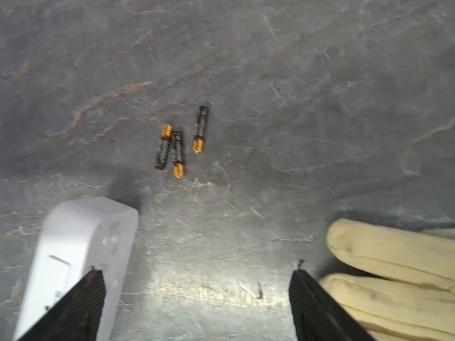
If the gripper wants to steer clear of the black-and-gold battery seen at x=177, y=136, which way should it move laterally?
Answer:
right
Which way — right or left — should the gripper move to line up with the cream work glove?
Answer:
right
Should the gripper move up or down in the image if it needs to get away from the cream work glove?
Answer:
up
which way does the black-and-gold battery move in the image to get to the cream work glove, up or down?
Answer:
down
